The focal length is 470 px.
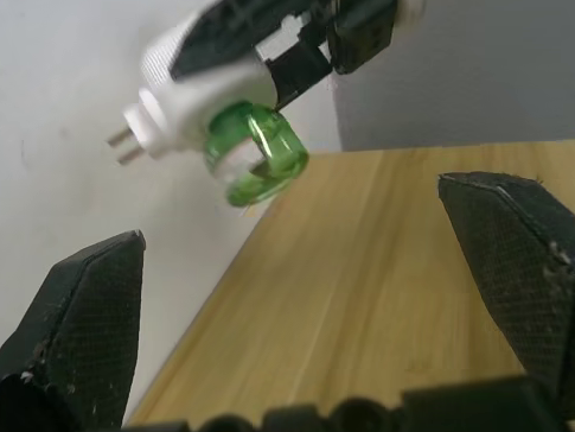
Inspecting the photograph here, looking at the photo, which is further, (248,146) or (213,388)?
(213,388)

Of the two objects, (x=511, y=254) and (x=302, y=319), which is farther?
(x=302, y=319)

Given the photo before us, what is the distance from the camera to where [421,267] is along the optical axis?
0.376 metres

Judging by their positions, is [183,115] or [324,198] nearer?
[183,115]

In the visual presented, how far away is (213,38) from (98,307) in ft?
0.435

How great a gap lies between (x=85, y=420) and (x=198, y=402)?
24.4 centimetres

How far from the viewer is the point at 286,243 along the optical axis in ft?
1.429

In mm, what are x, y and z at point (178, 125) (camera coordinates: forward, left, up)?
(186, 44, 37)

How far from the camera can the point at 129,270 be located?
0.315 feet

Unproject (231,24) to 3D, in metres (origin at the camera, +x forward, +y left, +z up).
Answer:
(0.179, 0.022, 0.075)

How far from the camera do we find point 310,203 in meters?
0.486

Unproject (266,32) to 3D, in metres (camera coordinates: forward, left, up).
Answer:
(0.184, 0.008, 0.073)

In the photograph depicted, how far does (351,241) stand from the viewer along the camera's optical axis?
422 mm

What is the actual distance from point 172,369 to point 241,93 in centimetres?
21.1

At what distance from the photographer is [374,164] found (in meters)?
0.533

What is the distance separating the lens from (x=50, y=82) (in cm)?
24.2

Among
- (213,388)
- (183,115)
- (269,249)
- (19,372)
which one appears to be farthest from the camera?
(269,249)

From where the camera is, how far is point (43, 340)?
6.4 cm

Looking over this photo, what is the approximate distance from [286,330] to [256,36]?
0.722 ft

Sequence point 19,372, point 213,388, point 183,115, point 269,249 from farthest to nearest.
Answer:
point 269,249, point 213,388, point 183,115, point 19,372

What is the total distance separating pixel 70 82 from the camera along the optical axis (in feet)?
0.829

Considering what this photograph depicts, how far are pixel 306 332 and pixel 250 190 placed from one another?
0.168 meters

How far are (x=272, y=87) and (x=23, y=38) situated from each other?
0.136 meters
